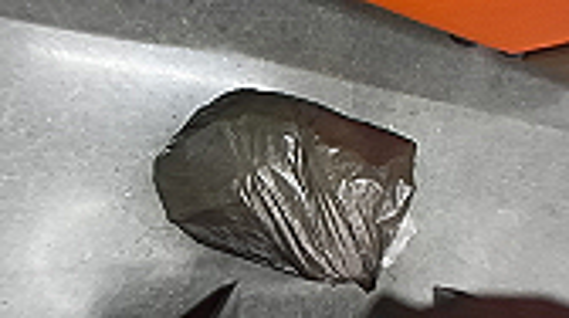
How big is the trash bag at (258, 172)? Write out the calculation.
Actual size ~ 29.3 cm
Edge pixels: (172, 144), (403, 221)
Size in pixels = sqrt((403 - 172)**2 + (221 - 144)**2) = 243 px
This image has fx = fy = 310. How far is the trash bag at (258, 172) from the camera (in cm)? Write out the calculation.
Distance from the camera = focal length * actual size / size in pixels = 310 * 29.3 / 243 = 37.4 cm
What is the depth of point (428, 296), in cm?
80.0
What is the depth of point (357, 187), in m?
0.347
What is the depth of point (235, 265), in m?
0.573
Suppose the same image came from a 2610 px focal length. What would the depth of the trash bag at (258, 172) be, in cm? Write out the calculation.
Distance from the camera = focal length * actual size / size in pixels = 2610 * 29.3 / 243 = 314.7 cm
